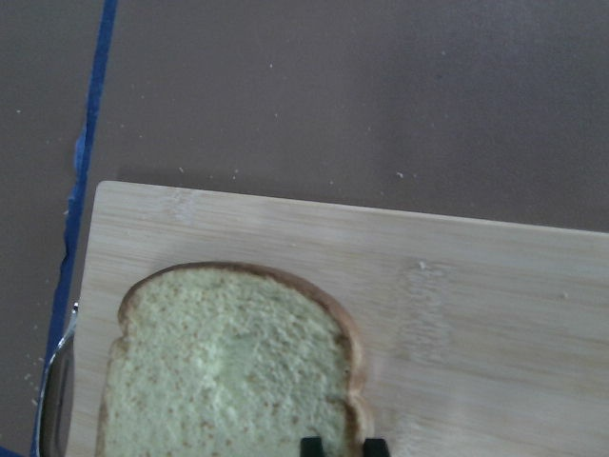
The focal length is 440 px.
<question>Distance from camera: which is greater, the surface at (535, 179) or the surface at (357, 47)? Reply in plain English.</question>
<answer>Between the surface at (357, 47) and the surface at (535, 179), the one that lies farther from the camera is the surface at (357, 47).</answer>
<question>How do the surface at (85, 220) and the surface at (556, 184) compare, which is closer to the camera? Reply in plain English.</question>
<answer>Between the surface at (556, 184) and the surface at (85, 220), the nearer to the camera turns out to be the surface at (556, 184).</answer>
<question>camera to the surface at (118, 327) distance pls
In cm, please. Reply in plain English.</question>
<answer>From where the picture was taken, the surface at (118, 327) is about 20.9 centimeters away.</answer>
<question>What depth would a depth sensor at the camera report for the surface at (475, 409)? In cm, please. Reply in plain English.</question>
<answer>From the lens, the surface at (475, 409) is about 15.8 centimeters away.</answer>
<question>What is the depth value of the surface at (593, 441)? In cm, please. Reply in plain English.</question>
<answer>The range from the camera to the surface at (593, 441) is 14.6 centimeters.</answer>
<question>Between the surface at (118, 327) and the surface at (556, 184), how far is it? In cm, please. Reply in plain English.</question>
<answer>Measured in 3D, the distance from the surface at (556, 184) to the surface at (118, 327) is 20.0 centimeters.</answer>
